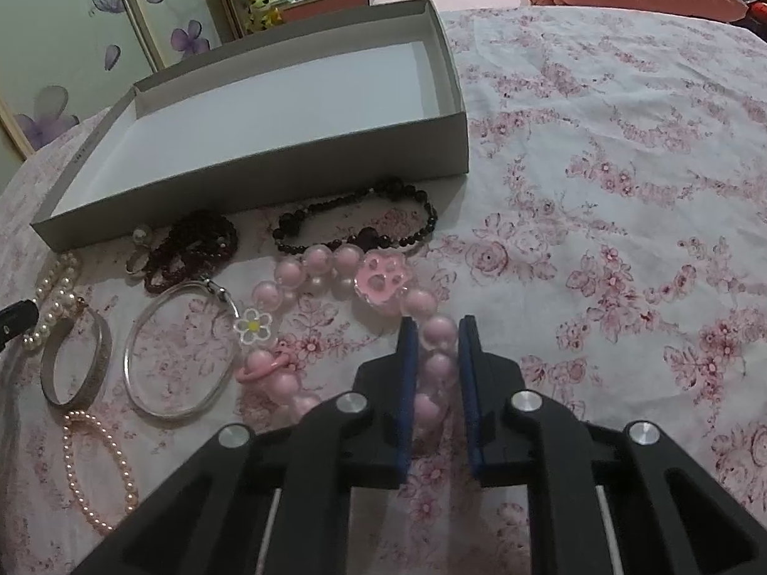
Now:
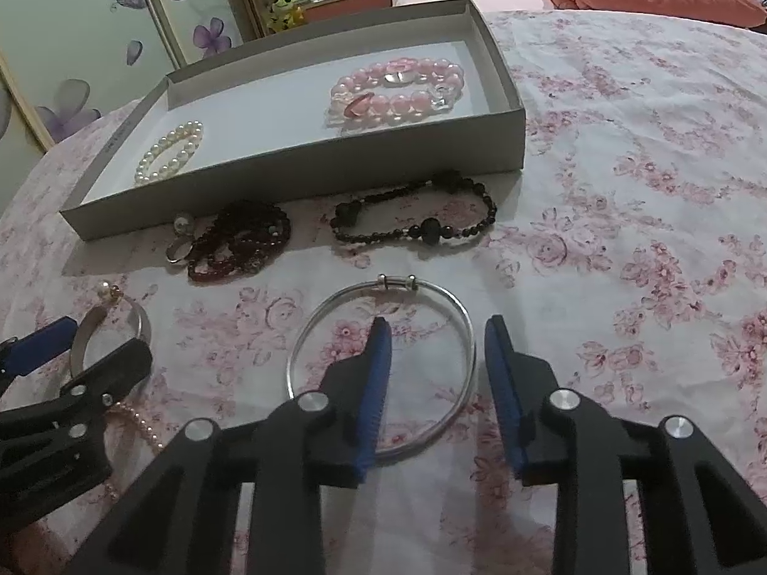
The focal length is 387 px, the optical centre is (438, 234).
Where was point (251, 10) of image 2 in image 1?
[229, 12]
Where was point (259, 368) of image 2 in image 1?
[204, 378]
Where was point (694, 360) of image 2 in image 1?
[644, 375]
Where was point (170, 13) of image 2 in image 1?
[148, 17]
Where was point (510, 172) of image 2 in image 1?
[456, 176]
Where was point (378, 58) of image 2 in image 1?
[339, 60]
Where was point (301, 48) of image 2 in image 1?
[263, 53]
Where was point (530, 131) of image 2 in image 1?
[479, 133]
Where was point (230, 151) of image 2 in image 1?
[189, 160]
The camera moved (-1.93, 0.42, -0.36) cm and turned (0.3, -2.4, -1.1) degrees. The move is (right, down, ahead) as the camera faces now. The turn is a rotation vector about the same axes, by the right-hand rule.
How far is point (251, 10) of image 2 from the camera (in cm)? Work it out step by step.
Match in image 1: (229, 12)
Lens distortion: too large to triangulate
Estimated depth ≈ 179.1 cm
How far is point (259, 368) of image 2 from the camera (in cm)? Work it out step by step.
Match in image 1: (204, 378)
Lens distortion: too large to triangulate
Estimated depth ≈ 13.5 cm
